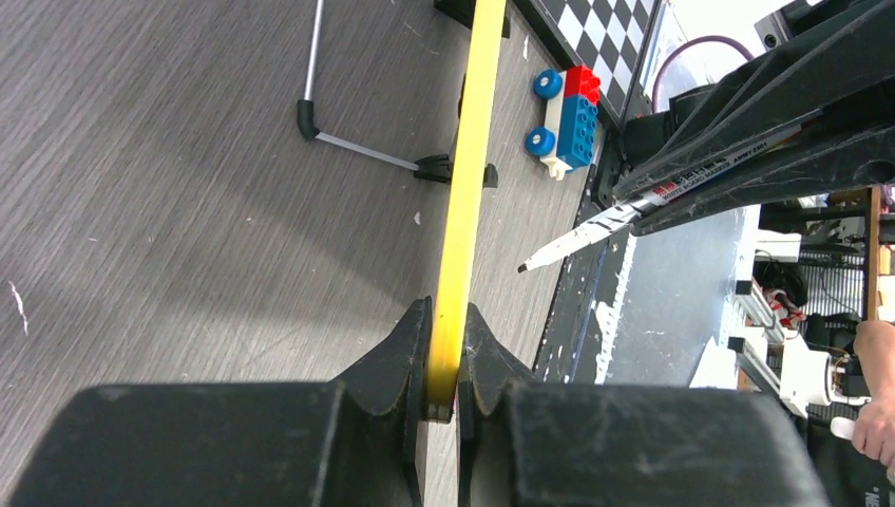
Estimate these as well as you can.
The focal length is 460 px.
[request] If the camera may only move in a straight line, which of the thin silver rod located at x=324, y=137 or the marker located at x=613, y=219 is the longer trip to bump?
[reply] the thin silver rod
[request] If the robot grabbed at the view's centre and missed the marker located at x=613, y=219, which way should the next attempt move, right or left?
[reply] right
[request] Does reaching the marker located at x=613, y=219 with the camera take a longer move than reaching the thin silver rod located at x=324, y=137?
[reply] no
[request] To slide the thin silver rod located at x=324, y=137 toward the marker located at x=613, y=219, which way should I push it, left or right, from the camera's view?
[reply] right
